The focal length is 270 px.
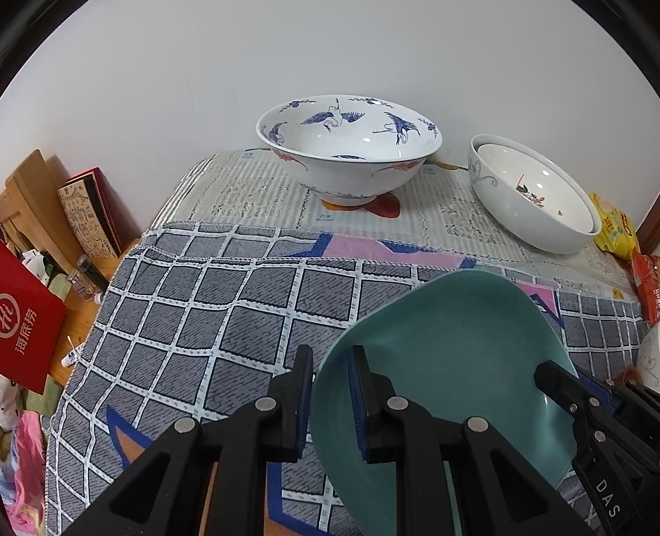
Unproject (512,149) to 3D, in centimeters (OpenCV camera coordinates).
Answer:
(26.2, -17.7, 28.8)

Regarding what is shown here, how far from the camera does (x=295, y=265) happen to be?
7.93 inches

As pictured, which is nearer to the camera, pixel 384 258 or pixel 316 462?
pixel 316 462

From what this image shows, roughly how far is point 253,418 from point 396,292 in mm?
143

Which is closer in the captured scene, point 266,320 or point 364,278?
point 266,320

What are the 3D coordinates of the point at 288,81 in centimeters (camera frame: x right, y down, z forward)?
(-5.3, -24.7, 28.4)

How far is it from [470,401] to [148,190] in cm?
57.9

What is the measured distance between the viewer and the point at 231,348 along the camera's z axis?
15.6 centimetres

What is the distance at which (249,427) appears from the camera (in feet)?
0.209

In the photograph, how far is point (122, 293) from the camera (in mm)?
194

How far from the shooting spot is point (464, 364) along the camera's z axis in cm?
12.7

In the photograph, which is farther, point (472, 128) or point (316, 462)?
point (472, 128)

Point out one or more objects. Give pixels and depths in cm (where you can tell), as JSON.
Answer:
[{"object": "checked cloth", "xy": [204, 314], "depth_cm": 18.0}, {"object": "red bag", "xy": [20, 318]}, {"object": "teal plate", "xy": [454, 366], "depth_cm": 12.7}, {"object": "crane-patterned bowl", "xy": [348, 146], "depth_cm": 30.7}]

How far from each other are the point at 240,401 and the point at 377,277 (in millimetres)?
129

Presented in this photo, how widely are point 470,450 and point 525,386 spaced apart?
0.102m

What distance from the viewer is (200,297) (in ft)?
0.624

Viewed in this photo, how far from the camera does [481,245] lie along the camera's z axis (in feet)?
0.793

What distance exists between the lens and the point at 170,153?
364 mm
